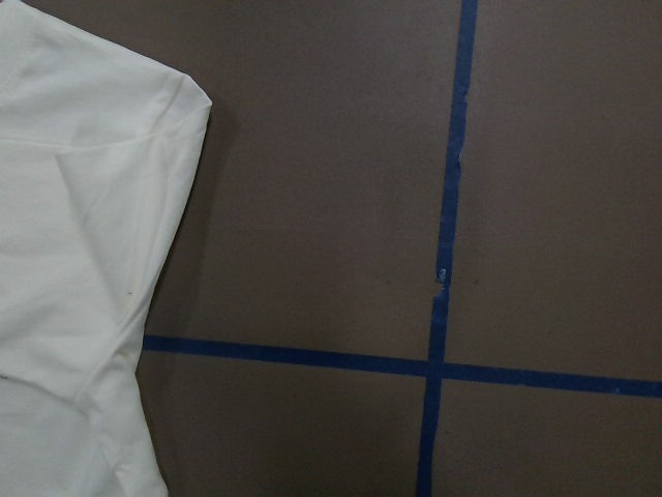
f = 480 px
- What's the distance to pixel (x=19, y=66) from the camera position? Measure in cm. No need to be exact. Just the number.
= 32
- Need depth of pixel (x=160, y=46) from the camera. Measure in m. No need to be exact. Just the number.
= 0.32
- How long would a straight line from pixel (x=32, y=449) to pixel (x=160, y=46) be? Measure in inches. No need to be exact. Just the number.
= 11
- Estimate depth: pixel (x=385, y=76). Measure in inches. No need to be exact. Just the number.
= 12
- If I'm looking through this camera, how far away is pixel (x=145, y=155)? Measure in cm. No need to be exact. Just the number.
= 31
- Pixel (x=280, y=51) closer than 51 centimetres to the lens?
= yes
